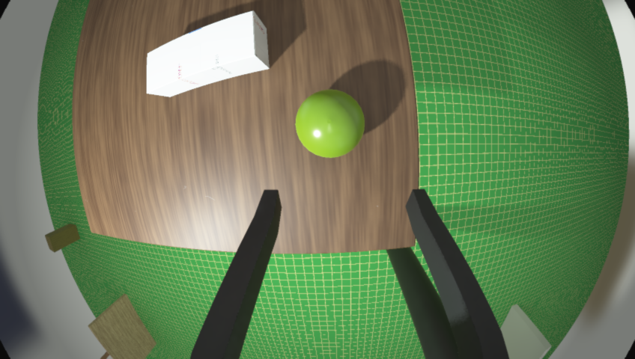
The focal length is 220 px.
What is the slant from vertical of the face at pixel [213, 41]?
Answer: 90°
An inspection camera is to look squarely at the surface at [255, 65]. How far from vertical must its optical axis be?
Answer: 90°
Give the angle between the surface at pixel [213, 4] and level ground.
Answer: 0°
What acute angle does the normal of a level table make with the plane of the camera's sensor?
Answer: 77°
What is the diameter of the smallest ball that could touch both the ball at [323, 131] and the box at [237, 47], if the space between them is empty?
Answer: 5.6 centimetres
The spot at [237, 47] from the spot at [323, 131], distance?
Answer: 10.8 centimetres
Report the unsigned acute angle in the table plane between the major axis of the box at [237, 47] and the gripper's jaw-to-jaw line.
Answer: 6°
